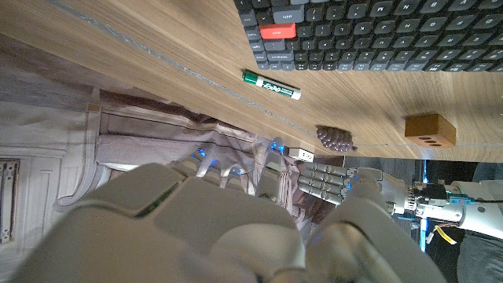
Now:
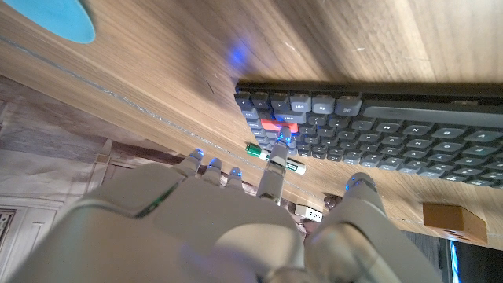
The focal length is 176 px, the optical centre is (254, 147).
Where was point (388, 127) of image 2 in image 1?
[381, 9]
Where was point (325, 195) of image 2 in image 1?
[318, 128]
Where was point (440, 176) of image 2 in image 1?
[423, 68]
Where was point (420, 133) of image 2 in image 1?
[409, 10]
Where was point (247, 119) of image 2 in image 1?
[246, 28]
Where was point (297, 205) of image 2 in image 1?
[290, 148]
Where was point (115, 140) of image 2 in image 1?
[102, 88]
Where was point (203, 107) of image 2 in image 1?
[196, 24]
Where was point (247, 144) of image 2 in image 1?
[243, 71]
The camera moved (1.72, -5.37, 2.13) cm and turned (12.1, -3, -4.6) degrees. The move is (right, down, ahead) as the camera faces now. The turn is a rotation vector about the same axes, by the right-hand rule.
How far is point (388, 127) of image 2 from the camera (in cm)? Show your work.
Same point in image 1: (381, 9)
Lens distortion: small, but non-square pixels can throw off triangulation
Estimated depth ≈ 14.5 cm
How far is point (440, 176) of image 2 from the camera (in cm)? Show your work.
Same point in image 1: (423, 68)
Lens distortion: small, but non-square pixels can throw off triangulation
Estimated depth ≈ 18.9 cm
